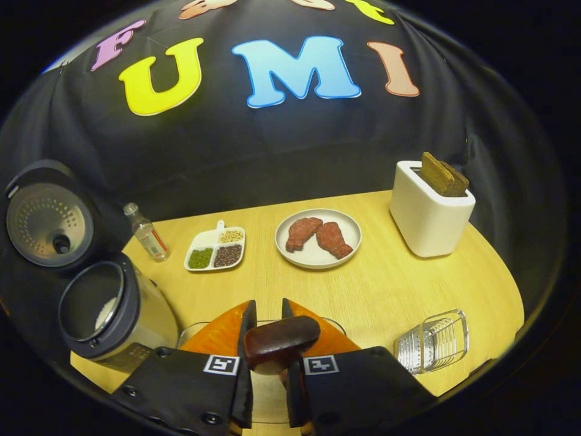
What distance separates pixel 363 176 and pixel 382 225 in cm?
26.2

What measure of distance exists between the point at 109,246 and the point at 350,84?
4.199ft

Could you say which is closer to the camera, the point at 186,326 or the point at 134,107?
the point at 186,326

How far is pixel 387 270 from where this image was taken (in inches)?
14.09

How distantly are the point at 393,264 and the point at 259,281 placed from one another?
0.29 m

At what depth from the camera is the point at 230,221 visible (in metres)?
0.60

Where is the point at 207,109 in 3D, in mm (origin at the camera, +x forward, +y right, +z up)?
(468, -237, 373)

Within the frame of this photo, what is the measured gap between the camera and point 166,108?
429 mm

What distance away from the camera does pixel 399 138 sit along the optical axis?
1.926 feet

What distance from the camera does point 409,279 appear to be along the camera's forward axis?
326 millimetres

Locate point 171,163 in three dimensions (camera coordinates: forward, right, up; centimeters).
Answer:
(54.6, -39.1, 21.0)

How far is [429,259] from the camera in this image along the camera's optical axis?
1.160ft

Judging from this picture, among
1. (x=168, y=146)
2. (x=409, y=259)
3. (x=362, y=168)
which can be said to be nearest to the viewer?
(x=409, y=259)

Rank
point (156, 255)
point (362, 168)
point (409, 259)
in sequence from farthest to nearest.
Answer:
point (362, 168), point (156, 255), point (409, 259)

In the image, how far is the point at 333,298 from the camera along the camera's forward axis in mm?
326

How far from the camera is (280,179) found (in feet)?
2.09

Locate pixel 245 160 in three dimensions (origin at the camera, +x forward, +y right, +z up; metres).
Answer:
(0.583, -0.139, 0.208)

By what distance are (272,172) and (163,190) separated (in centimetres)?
40.2

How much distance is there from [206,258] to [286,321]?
0.42 meters

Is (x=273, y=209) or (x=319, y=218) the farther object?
(x=273, y=209)

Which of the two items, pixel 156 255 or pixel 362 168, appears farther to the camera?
pixel 362 168

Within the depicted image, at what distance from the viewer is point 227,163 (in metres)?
0.58

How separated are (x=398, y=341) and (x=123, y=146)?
37.23 inches
